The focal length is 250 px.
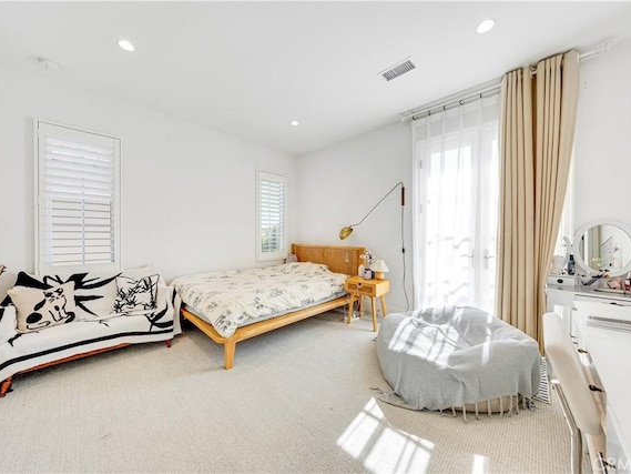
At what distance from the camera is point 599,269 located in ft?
7.22

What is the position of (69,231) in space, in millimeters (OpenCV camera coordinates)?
(-2606, -55, 2679)

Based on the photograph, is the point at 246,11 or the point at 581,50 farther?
the point at 581,50

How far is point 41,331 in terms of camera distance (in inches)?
83.5

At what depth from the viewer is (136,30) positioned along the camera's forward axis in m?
1.93

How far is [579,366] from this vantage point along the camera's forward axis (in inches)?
35.2

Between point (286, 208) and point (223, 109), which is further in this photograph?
point (286, 208)

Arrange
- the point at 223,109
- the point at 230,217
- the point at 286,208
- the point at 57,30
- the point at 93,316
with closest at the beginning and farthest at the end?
the point at 57,30 → the point at 93,316 → the point at 223,109 → the point at 230,217 → the point at 286,208

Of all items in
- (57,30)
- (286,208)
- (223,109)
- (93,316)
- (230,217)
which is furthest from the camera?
(286,208)

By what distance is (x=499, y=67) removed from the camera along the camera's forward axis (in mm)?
2354

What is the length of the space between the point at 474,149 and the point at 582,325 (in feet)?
6.99

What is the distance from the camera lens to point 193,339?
2.89m

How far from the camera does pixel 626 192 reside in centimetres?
209

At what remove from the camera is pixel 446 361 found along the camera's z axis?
1791mm

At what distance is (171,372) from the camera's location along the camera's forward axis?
7.20ft

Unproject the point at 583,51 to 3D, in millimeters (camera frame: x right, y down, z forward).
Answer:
(2266, -1562, 2153)

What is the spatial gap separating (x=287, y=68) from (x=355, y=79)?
2.22ft

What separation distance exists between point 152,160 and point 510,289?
4.32m

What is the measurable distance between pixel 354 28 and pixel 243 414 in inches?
112

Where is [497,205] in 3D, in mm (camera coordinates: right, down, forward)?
(1878, -318, 2629)

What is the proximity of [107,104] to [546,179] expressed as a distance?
461cm

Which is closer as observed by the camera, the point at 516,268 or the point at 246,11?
the point at 246,11

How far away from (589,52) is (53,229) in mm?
5185
